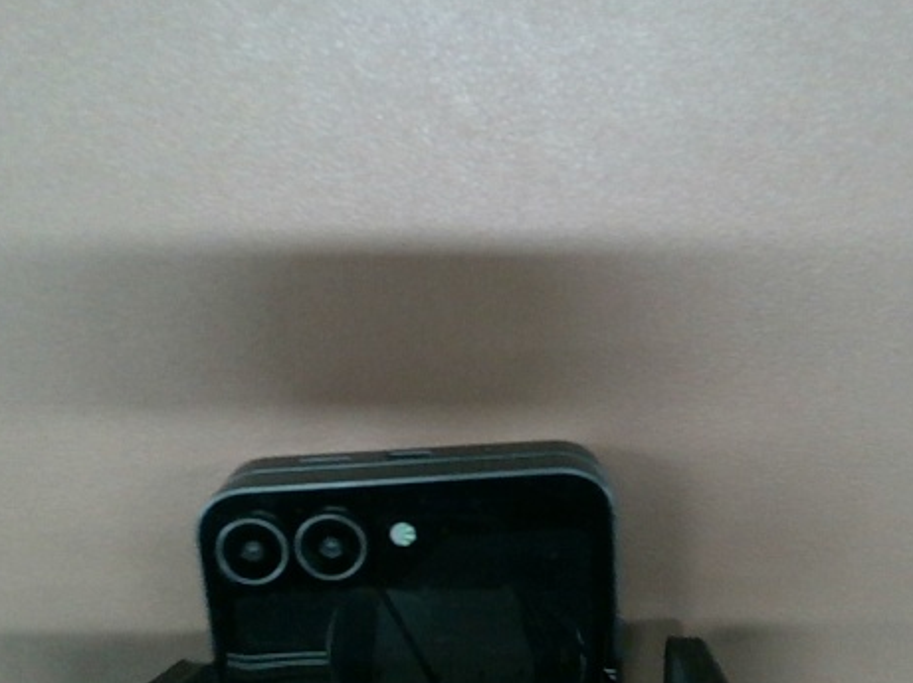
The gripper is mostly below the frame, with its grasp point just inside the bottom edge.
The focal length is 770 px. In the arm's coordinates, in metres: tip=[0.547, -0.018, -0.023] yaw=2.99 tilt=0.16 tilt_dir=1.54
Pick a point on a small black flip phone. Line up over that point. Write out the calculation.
Small black flip phone: pixel (410, 632)
Going straight down, the gripper lands at: (439, 655)
Gap right in the image ≈ -0.003 m
Gap up in the image ≈ 0.025 m
Image right, in the arm's axes = (cos(yaw), sin(yaw)) = (cos(2.99), sin(2.99)) = (-0.989, 0.151)
Image up, in the arm's axes = (-sin(yaw), cos(yaw)) = (-0.151, -0.989)
Move = gap right × image right + gap up × image up = -0.003 × (-0.989, 0.151) + 0.025 × (-0.151, -0.989) = (-0.001, -0.025) m
New position = tip + move = (0.547, -0.018) + (-0.001, -0.025) = (0.546, -0.043) m
Distance to move = √((-0.001)² + (-0.025)²) = 0.025 m
Lined up before moving (within 0.02 m)? 0.025 ≥ 0.02, so no
